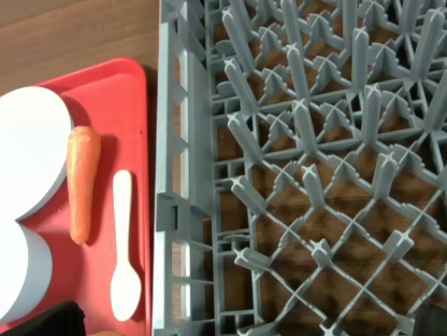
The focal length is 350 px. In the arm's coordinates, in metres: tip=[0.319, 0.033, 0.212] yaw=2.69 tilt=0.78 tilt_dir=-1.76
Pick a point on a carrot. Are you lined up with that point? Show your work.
Carrot: pixel (82, 181)
Where the gripper would land if it went straight down: (312, 311)
Offset right in the image ≈ -0.241 m
Offset up in the image ≈ 0.130 m
Image right, in the arm's axes = (cos(yaw), sin(yaw)) = (cos(2.69), sin(2.69)) = (-0.900, 0.436)
Image up, in the arm's axes = (-sin(yaw), cos(yaw)) = (-0.436, -0.900)
Move = offset right × image right + offset up × image up = -0.241 × (-0.900, 0.436) + 0.130 × (-0.436, -0.900) = (0.160, -0.222) m
Target = tip + move = (0.319, 0.033) + (0.160, -0.222) = (0.479, -0.189) m
Length of the move = √(0.160² + (-0.222)²) = 0.274 m
Lined up (within 0.02 m)? 0.274 ≥ 0.02, so no
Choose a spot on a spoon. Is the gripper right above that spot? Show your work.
Spoon: pixel (124, 251)
Where the gripper would land if it went straight down: (312, 311)
Offset right in the image ≈ -0.185 m
Offset up in the image ≈ 0.055 m
Image right, in the arm's axes = (cos(yaw), sin(yaw)) = (cos(2.69), sin(2.69)) = (-0.900, 0.436)
Image up, in the arm's axes = (-sin(yaw), cos(yaw)) = (-0.436, -0.900)
Move = offset right × image right + offset up × image up = -0.185 × (-0.900, 0.436) + 0.055 × (-0.436, -0.900) = (0.143, -0.130) m
Target = tip + move = (0.319, 0.033) + (0.143, -0.130) = (0.462, -0.097) m
Length of the move = √(0.143² + (-0.130)²) = 0.193 m
Lined up (within 0.02 m)? 0.193 ≥ 0.02, so no
